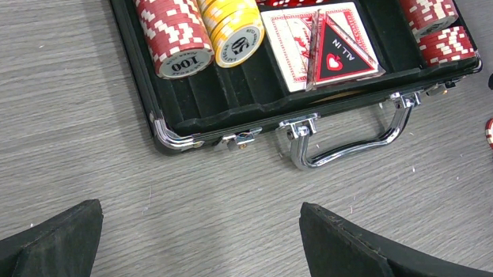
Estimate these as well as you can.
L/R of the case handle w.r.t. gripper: right
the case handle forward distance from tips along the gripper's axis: 9 centimeters
